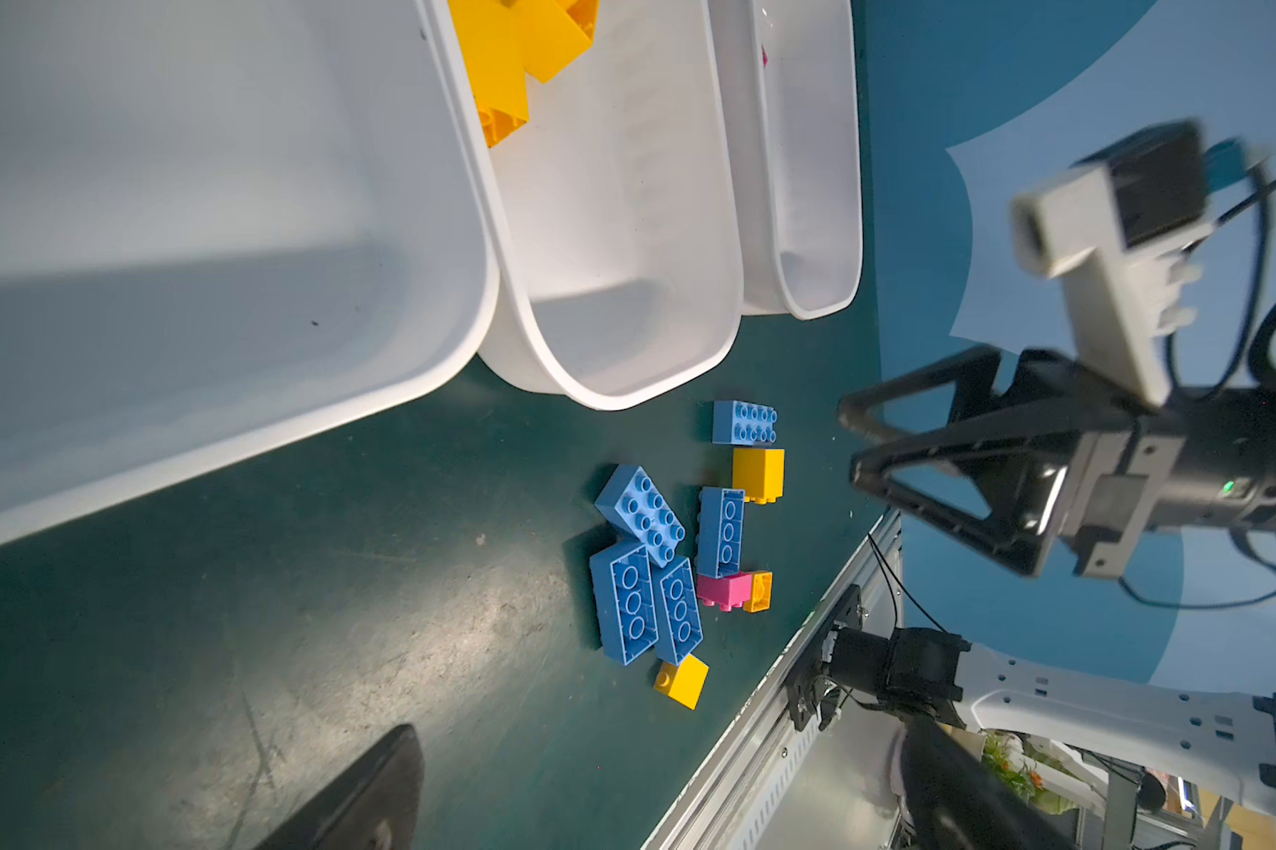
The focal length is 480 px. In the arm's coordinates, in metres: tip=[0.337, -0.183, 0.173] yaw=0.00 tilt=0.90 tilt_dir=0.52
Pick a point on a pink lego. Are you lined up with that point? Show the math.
Pink lego: at (723, 593)
Going straight down, the gripper lands at: (368, 568)
Gap right in the image ≈ 0.234 m
Gap up in the image ≈ -0.064 m
Image right, in the arm's axes = (cos(yaw), sin(yaw)) = (cos(0.00), sin(0.00)) = (1.000, 0.000)
Image up, in the arm's axes = (-sin(yaw), cos(yaw)) = (0.000, 1.000)
Move = gap right × image right + gap up × image up = 0.234 × (1.000, 0.000) + (-0.064) × (0.000, 1.000) = (0.234, -0.064) m
New position = tip + move = (0.337, -0.183) + (0.234, -0.064) = (0.571, -0.247) m
Length of the move = √(0.234² + (-0.064)²) = 0.243 m
Lined up (within 0.02 m)? 0.243 ≥ 0.02, so no
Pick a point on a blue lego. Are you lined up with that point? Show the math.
Blue lego: at (634, 506)
Going straight down, the gripper lands at: (368, 568)
Gap right in the image ≈ 0.139 m
Gap up in the image ≈ 0.009 m
Image right, in the arm's axes = (cos(yaw), sin(yaw)) = (cos(0.00), sin(0.00)) = (1.000, 0.000)
Image up, in the arm's axes = (-sin(yaw), cos(yaw)) = (0.000, 1.000)
Move = gap right × image right + gap up × image up = 0.139 × (1.000, 0.000) + 0.009 × (0.000, 1.000) = (0.139, 0.009) m
New position = tip + move = (0.337, -0.183) + (0.139, 0.009) = (0.476, -0.174) m
Length of the move = √(0.139² + 0.009²) = 0.139 m
Lined up (within 0.02 m)? 0.139 ≥ 0.02, so no
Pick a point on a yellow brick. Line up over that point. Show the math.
Yellow brick: at (757, 465)
Going straight down, the gripper lands at: (368, 568)
Gap right in the image ≈ 0.282 m
Gap up in the image ≈ 0.024 m
Image right, in the arm's axes = (cos(yaw), sin(yaw)) = (cos(0.00), sin(0.00)) = (1.000, 0.000)
Image up, in the arm's axes = (-sin(yaw), cos(yaw)) = (0.000, 1.000)
Move = gap right × image right + gap up × image up = 0.282 × (1.000, 0.000) + 0.024 × (0.000, 1.000) = (0.282, 0.024) m
New position = tip + move = (0.337, -0.183) + (0.282, 0.024) = (0.619, -0.159) m
Length of the move = √(0.282² + 0.024²) = 0.283 m
Lined up before moving (within 0.02 m)? 0.283 ≥ 0.02, so no
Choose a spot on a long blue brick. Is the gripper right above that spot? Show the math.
Long blue brick: at (624, 595)
Going straight down, the gripper lands at: (368, 568)
Gap right in the image ≈ 0.132 m
Gap up in the image ≈ -0.041 m
Image right, in the arm's axes = (cos(yaw), sin(yaw)) = (cos(0.00), sin(0.00)) = (1.000, 0.000)
Image up, in the arm's axes = (-sin(yaw), cos(yaw)) = (0.000, 1.000)
Move = gap right × image right + gap up × image up = 0.132 × (1.000, 0.000) + (-0.041) × (0.000, 1.000) = (0.132, -0.041) m
New position = tip + move = (0.337, -0.183) + (0.132, -0.041) = (0.469, -0.224) m
Length of the move = √(0.132² + (-0.041)²) = 0.138 m
Lined up (within 0.02 m)? 0.138 ≥ 0.02, so no
